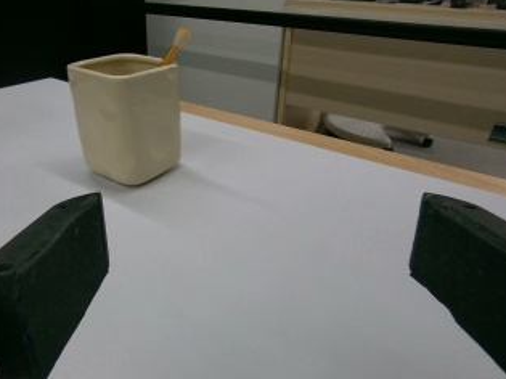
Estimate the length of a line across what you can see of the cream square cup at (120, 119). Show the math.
Actual size ~ 9.4 cm
Endpoints: (77, 122), (178, 116)
Size in the image = sqrt((178 - 77)**2 + (122 - 116)**2) = 101 px
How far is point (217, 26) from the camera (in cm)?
155.5
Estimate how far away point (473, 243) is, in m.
0.076
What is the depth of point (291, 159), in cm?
40.3
